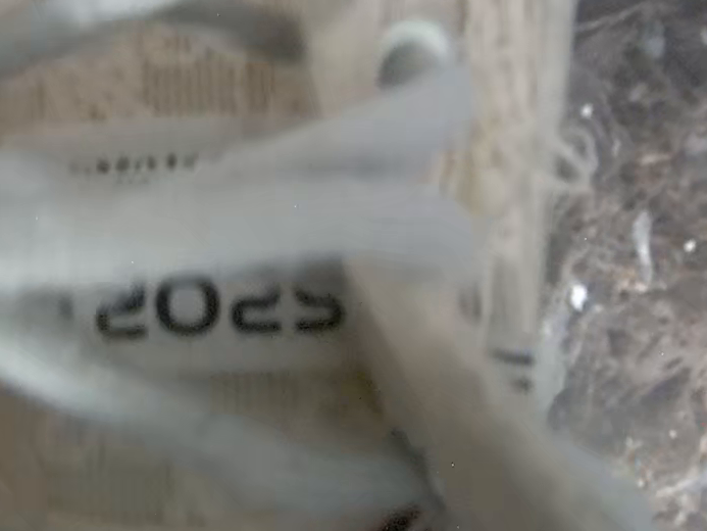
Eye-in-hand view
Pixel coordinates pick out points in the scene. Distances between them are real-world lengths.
**Quick check: how far is the spot at [692, 510] from the spot at [577, 8]?**
86 mm

**Find the depth of the spot at [706, 223].**
135 mm

**Can you tell how far the spot at [692, 510] is from the camera?**
150 mm

**What is the distance between the camera and the spot at [577, 8]?**
119 mm

**Please determine how far apart the spot at [561, 295] and the spot at [579, 250] are.**
8 mm

